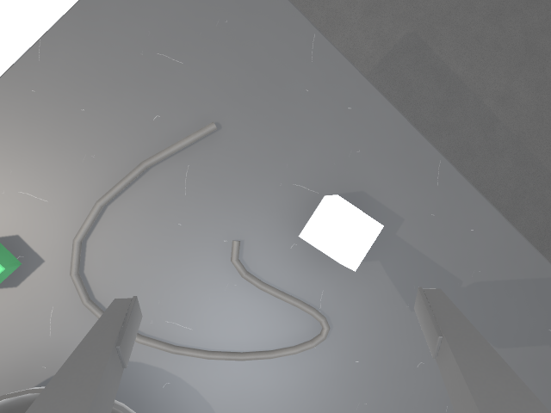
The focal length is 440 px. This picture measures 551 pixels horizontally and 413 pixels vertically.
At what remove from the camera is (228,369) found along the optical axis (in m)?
0.360

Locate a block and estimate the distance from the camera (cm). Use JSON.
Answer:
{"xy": [341, 231], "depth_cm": 32.8}

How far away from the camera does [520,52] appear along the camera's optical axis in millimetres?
1275

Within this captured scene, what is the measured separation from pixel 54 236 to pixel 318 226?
205 millimetres

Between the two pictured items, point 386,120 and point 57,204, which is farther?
point 386,120

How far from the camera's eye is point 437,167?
1.247ft

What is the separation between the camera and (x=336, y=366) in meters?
0.371

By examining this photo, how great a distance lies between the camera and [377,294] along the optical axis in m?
0.375

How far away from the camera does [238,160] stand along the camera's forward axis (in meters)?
0.359

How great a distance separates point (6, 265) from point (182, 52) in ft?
0.681

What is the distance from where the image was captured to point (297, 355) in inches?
14.43

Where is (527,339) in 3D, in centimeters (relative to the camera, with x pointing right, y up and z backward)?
(22.4, -11.8, -39.2)

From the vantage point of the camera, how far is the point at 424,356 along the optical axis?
1.247 ft

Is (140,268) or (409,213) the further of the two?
(409,213)

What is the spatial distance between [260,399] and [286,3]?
0.328m

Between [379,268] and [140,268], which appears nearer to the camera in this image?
[140,268]

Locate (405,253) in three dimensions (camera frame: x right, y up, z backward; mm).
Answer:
(112, -40, -377)

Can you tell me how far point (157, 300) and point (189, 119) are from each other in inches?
5.82
